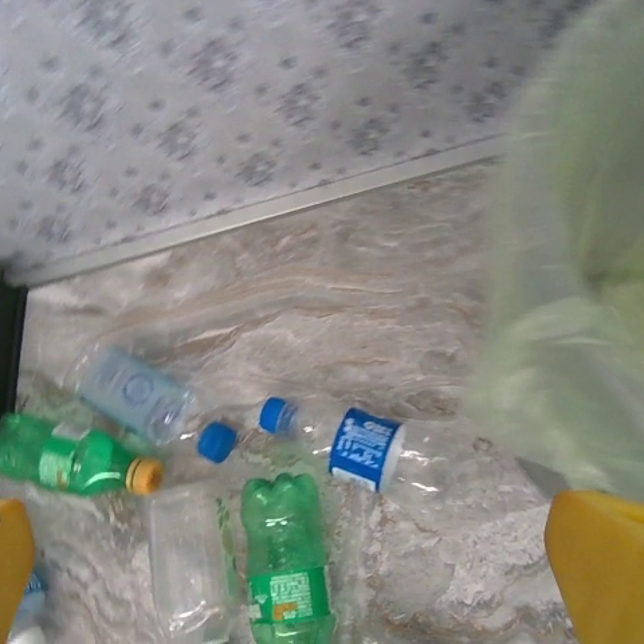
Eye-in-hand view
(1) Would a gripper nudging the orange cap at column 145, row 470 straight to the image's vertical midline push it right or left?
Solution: right
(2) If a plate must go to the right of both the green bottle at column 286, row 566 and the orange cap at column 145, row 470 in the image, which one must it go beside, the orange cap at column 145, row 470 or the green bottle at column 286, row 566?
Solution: the green bottle
